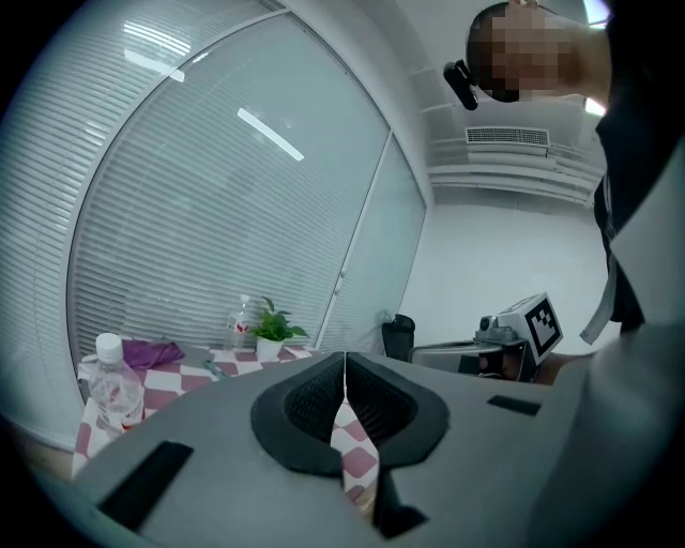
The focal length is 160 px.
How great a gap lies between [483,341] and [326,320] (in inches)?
31.97

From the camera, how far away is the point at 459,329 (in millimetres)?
1414

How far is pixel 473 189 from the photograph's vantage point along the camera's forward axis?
5.614ft

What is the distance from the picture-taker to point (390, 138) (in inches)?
41.01

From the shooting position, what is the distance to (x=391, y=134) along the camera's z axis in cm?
104.6

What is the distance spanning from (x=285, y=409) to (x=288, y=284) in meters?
0.702

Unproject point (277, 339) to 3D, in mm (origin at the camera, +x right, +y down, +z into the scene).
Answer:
(-247, 249, 554)

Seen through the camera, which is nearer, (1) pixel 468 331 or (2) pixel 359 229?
(2) pixel 359 229

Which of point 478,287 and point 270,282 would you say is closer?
point 270,282

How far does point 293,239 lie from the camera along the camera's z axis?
68.8 centimetres

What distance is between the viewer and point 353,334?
118.5 cm

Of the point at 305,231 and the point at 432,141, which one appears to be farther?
the point at 432,141

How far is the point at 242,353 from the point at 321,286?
0.493 meters

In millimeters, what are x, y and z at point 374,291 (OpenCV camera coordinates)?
(245, 146, 1278)

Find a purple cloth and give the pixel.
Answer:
[149,350]

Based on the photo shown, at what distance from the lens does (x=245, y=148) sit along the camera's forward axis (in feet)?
1.471

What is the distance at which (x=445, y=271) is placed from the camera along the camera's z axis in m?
1.644

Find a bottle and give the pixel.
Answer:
(115, 391)

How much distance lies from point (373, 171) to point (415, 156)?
916mm
